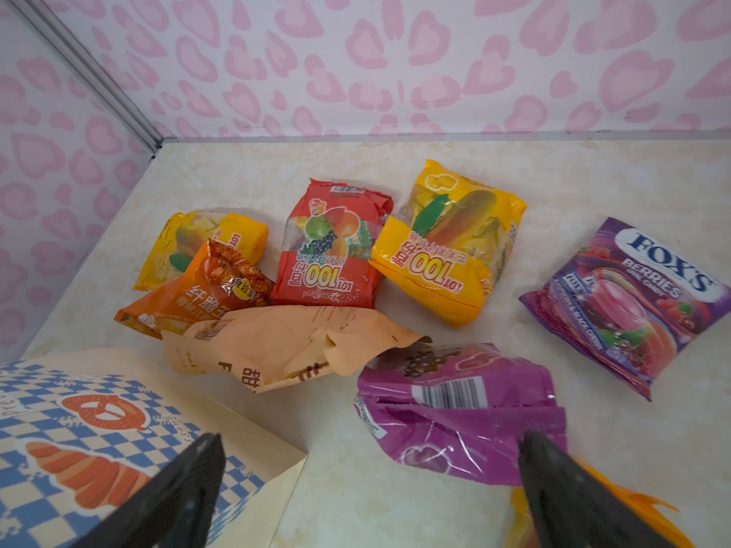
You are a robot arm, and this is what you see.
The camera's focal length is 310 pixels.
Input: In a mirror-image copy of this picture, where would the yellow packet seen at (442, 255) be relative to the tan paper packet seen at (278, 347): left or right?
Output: left
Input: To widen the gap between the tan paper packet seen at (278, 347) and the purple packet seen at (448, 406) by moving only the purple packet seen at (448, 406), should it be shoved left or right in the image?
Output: right
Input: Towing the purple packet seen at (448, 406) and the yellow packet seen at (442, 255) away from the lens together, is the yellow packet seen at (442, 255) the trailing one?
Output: no
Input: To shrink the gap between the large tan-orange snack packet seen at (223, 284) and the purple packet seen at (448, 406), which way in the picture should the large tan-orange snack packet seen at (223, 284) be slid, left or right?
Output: right
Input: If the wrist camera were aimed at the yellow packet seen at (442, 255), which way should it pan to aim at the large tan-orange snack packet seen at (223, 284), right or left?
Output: left
